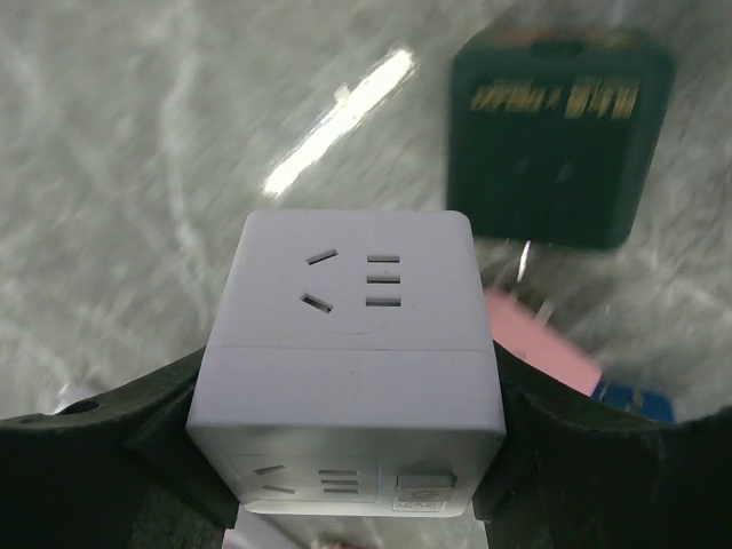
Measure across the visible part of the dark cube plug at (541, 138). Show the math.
True span ≈ 5.5 cm
Edges: (448, 135), (656, 142)
Span in the image = √((656 − 448)² + (142 − 135)²) = 208 px
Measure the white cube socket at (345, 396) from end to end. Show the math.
True span ≈ 7.8 cm
Edges: (344, 515), (348, 212)
Span in the image = √((348 − 344)² + (515 − 212)²) = 303 px
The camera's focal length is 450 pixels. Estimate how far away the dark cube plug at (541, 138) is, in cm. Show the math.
Depth = focal length × true span ÷ span in the image = 450 × 5.5 ÷ 208 = 11.9 cm
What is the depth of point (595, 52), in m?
0.112
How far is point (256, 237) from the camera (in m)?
0.110
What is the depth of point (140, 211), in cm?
26.8
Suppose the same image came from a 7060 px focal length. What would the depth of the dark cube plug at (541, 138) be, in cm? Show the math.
Depth = focal length × true span ÷ span in the image = 7060 × 5.5 ÷ 208 = 186.7 cm
